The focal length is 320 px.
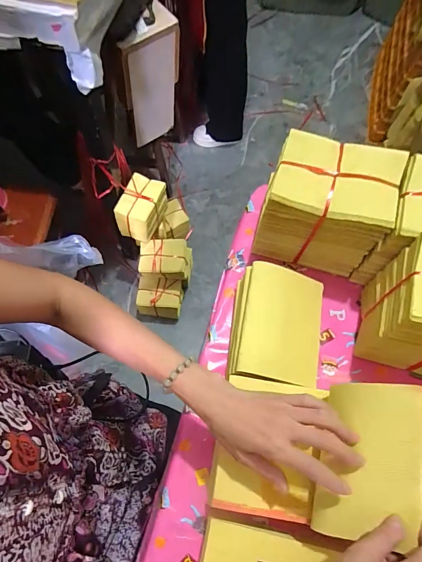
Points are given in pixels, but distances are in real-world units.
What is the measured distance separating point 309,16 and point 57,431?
2408 mm

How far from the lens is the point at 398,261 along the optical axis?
476mm

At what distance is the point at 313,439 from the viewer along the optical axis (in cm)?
29.6

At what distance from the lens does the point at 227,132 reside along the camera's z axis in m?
1.81

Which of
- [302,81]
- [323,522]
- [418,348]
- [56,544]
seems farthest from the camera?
[302,81]

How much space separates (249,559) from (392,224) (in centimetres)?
44.8

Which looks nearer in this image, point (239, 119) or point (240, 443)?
point (240, 443)

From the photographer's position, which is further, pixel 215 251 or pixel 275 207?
pixel 215 251

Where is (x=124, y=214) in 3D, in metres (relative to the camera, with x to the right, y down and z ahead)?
(-0.290, -0.190, 1.121)

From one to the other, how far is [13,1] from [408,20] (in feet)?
5.30

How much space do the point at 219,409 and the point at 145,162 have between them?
4.332ft

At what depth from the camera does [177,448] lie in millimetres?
412

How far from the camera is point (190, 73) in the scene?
160.2 cm

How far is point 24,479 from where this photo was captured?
0.22 meters

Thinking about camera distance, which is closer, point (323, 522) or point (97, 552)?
point (323, 522)

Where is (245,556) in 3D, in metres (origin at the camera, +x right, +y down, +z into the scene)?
(0.042, 0.328, 0.321)

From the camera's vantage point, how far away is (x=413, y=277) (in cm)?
41.0

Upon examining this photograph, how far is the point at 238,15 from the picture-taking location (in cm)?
146.3

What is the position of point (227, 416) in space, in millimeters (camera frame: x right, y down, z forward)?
(17, 145, 317)

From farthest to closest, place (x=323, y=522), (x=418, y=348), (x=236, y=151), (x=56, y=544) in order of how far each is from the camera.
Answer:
(x=236, y=151) > (x=418, y=348) > (x=323, y=522) > (x=56, y=544)

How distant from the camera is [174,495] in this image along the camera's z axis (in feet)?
1.24

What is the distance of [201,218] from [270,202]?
112.1 centimetres

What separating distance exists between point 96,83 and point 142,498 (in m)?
0.91
